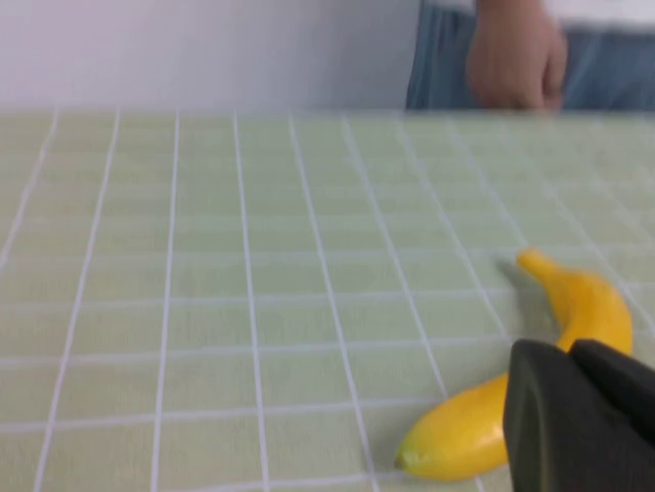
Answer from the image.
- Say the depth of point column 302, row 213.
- about 439 millimeters
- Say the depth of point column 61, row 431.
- about 308 millimeters
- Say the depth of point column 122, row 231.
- about 429 millimeters
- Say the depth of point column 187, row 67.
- about 735 millimeters
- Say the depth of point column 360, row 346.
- about 338 millimeters
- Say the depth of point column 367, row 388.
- about 318 millimeters
